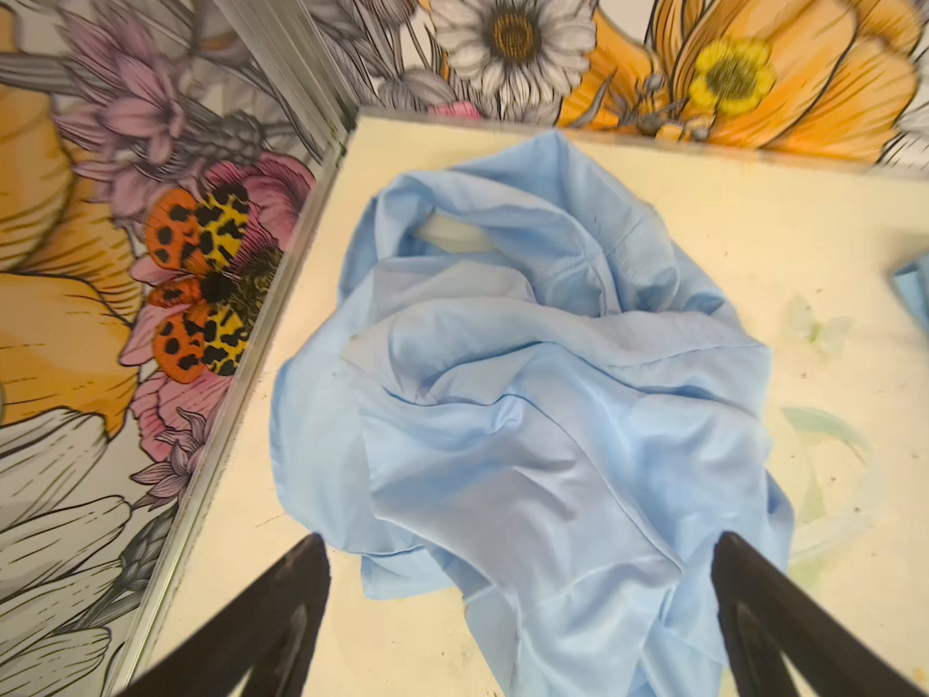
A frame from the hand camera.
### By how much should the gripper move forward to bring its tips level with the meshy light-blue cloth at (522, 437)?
91 mm

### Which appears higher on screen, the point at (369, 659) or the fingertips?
the fingertips

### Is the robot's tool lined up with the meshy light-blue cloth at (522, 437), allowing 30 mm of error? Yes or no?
no

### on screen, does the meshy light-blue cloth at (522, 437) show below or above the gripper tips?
above

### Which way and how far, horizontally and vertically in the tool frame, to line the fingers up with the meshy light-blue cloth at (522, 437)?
right by 1 mm / down by 41 mm

